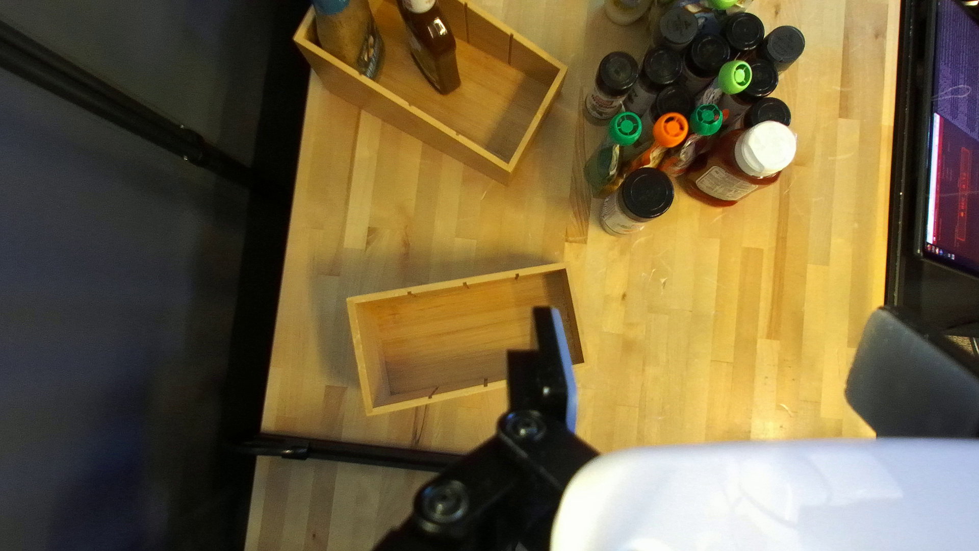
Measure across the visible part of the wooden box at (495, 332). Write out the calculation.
True size ~ 26.2 cm
Opposite edges: (356, 357), (575, 318)
Apparent size = sqrt((575 - 356)**2 + (357 - 318)**2) = 222 px
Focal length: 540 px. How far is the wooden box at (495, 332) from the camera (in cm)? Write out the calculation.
Distance from the camera = focal length * true size / apparent size = 540 * 26.2 / 222 = 63.7 cm
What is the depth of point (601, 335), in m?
0.677
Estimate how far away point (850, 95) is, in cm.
69.9
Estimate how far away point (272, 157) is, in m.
0.914
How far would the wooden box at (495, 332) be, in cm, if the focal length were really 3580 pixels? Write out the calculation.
Distance from the camera = focal length * true size / apparent size = 3580 * 26.2 / 222 = 422.5 cm
